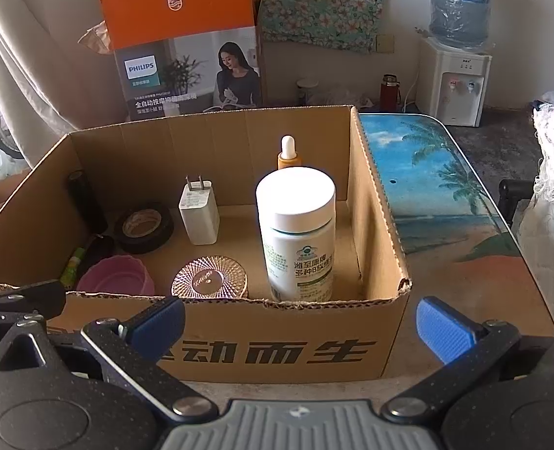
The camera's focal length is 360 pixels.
[INFO] closer to viewer the white pill bottle at (x=298, y=234) vs pixel (x=3, y=71): The white pill bottle at (x=298, y=234)
[INFO] closer to viewer pixel (x=424, y=70) vs pixel (x=146, y=198): Pixel (x=146, y=198)
[INFO] closer to viewer pixel (x=386, y=68) vs pixel (x=444, y=386): Pixel (x=444, y=386)
[INFO] closer to viewer pixel (x=547, y=360) vs pixel (x=233, y=207): Pixel (x=547, y=360)
[INFO] the white pill bottle at (x=298, y=234) → pixel (x=3, y=71) length: 1453 mm
[INFO] pixel (x=424, y=70) distance from pixel (x=386, y=68): 191 mm
